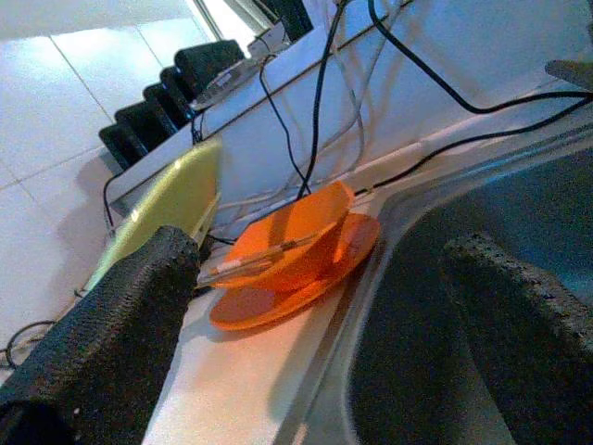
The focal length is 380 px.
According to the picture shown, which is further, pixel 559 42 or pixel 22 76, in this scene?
pixel 22 76

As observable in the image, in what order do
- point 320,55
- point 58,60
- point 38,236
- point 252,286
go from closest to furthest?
point 252,286 < point 320,55 < point 38,236 < point 58,60

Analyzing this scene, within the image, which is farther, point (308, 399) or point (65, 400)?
point (308, 399)

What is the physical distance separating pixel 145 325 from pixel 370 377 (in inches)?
9.82

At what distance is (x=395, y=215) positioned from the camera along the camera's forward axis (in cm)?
44.3

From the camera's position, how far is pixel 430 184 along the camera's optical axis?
45.9 cm

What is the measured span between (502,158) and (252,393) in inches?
14.07

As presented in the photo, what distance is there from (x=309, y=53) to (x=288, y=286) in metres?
0.30

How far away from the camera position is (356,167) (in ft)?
1.83

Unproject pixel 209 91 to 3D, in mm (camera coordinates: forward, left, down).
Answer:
(530, 123, -182)

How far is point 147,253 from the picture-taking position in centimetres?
8.0

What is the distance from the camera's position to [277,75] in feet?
1.69

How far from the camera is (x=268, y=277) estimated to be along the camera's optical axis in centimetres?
35.9

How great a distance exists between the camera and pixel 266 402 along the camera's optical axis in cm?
28.1

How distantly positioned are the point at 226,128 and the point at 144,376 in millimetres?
573

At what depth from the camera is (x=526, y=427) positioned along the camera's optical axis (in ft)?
0.23

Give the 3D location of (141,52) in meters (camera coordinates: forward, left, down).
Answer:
(1.036, 0.433, -0.467)

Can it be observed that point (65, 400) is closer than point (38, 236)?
Yes

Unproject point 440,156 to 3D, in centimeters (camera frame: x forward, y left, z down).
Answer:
(48.7, -19.0, -8.2)

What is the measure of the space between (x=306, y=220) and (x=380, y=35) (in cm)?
23.8

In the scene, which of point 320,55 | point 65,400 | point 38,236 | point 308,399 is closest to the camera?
point 65,400

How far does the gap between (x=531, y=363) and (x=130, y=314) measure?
0.240 feet

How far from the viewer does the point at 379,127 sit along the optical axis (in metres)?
0.50
